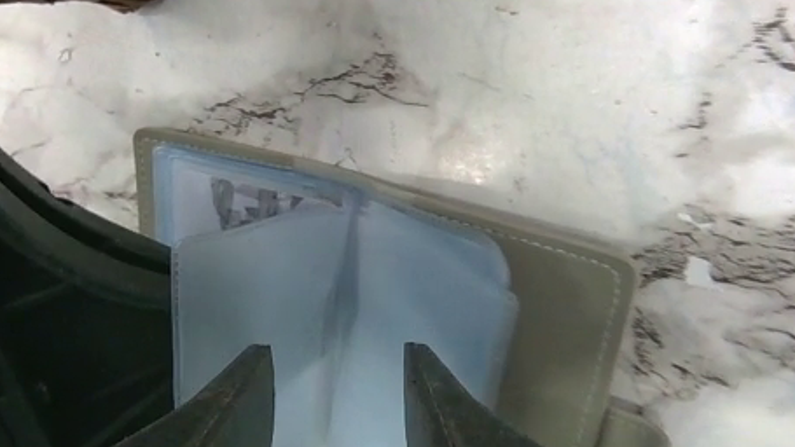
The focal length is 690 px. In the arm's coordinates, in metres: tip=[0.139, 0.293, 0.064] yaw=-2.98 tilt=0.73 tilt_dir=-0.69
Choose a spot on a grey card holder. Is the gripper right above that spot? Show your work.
Grey card holder: pixel (572, 283)
Spot straight below the gripper: (398, 314)
Gap right in the picture ≈ 0.037 m
Gap up in the picture ≈ 0.007 m
Picture right, in the arm's axes = (cos(yaw), sin(yaw)) = (cos(-2.98), sin(-2.98)) = (-0.987, -0.161)
Picture up, in the arm's axes = (-sin(yaw), cos(yaw)) = (0.161, -0.987)
Move = gap right × picture right + gap up × picture up = 0.037 × (-0.987, -0.161) + 0.007 × (0.161, -0.987) = (-0.035, -0.013) m
Goal = tip + move = (0.139, 0.293) + (-0.035, -0.013) = (0.104, 0.280) m
Distance to move = √((-0.035)² + (-0.013)²) = 0.037 m
Lined up (within 0.02 m)? 0.037 ≥ 0.02, so no
